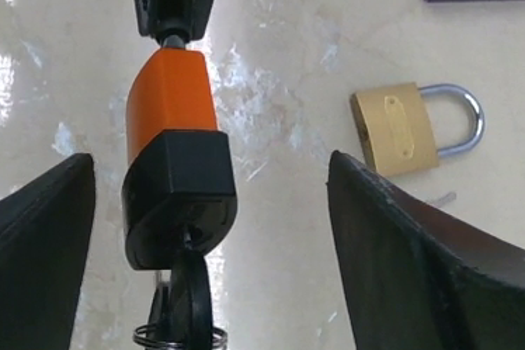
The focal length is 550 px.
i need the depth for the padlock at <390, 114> 41.1cm or so.
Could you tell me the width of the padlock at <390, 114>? Close to 6.4cm.
